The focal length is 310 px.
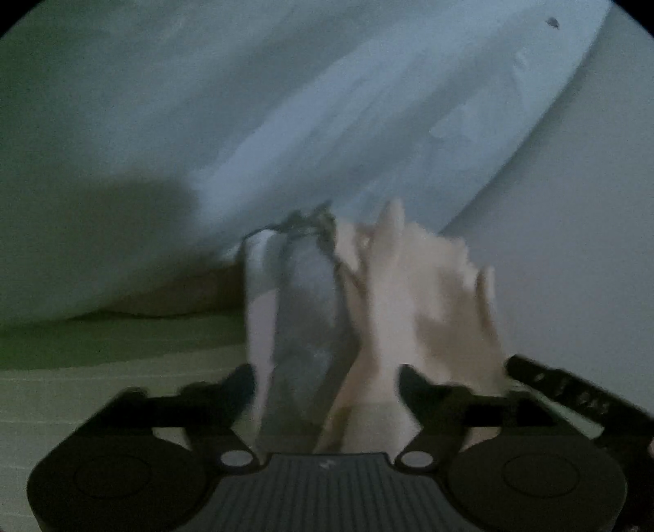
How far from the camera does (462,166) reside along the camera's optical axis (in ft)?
1.019

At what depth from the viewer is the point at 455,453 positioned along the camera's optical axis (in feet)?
0.199

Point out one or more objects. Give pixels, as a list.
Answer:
- bunched peach garment (412, 295)
- grey folded cloth (306, 311)

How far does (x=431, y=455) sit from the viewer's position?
0.061m

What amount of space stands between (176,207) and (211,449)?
0.788ft

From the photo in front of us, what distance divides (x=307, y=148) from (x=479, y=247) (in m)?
0.248

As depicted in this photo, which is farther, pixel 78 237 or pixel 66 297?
pixel 66 297

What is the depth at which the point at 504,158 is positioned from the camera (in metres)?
0.301

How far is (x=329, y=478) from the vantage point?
5.5cm

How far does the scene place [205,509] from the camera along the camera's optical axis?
4.3 cm

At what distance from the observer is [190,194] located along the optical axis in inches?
9.37

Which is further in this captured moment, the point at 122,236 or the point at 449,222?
the point at 449,222

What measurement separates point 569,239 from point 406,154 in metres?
0.210

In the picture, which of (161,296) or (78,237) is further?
(161,296)

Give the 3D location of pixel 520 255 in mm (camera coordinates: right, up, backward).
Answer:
(233, 52, -312)

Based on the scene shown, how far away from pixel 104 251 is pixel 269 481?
282 mm

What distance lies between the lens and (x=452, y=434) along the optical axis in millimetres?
68

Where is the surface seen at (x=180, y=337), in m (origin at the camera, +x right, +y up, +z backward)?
(-0.181, -0.048, -0.350)
